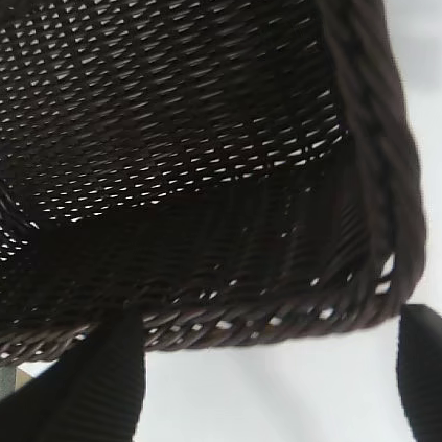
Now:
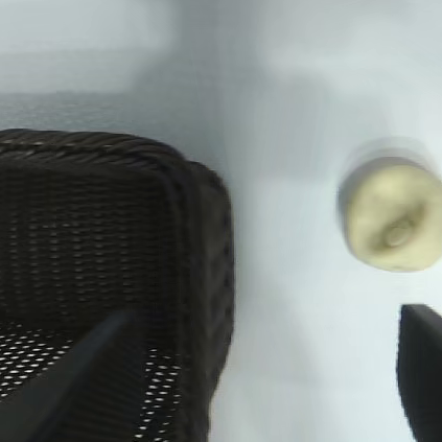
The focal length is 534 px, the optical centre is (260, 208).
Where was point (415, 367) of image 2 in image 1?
on the gripper
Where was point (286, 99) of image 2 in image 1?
out of view
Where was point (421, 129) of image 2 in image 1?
out of view
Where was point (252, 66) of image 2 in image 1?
out of view
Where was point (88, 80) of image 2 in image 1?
out of view
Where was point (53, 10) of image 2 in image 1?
out of view
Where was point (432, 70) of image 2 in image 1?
out of view
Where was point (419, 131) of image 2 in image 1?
out of view
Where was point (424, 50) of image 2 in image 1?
out of view
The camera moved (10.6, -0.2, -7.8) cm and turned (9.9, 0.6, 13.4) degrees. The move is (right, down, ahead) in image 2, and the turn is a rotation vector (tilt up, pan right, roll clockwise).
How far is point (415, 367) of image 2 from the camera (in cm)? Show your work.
Same point in image 1: it moves with the camera, so can't triangulate
Estimated depth ≈ 11.0 cm
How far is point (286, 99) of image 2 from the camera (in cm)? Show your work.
Same point in image 1: out of view, so can't triangulate
Estimated depth ≈ 33.8 cm
